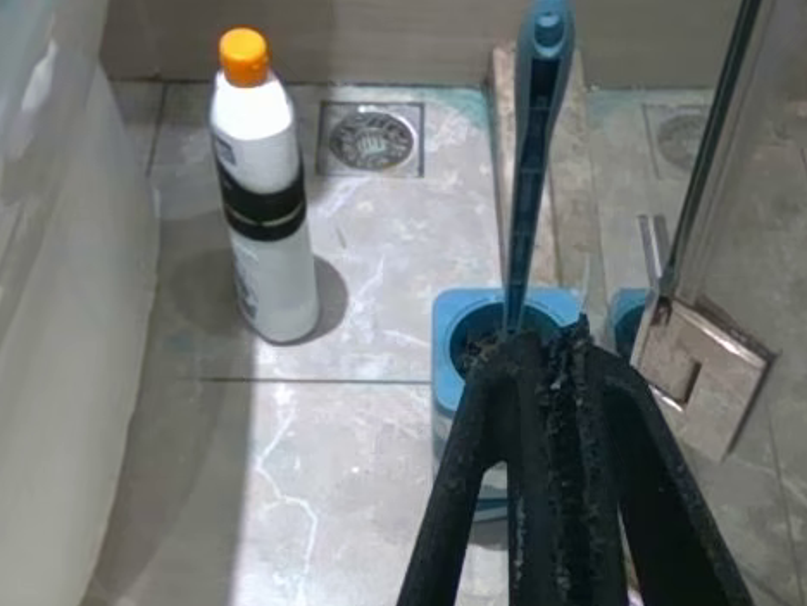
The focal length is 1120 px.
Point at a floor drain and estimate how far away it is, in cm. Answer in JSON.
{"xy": [373, 137], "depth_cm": 108.9}
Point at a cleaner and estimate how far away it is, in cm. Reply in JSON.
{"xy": [250, 111], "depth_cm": 75.6}
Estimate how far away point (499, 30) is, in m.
1.067
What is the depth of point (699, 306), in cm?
53.6
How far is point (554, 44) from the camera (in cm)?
50.4
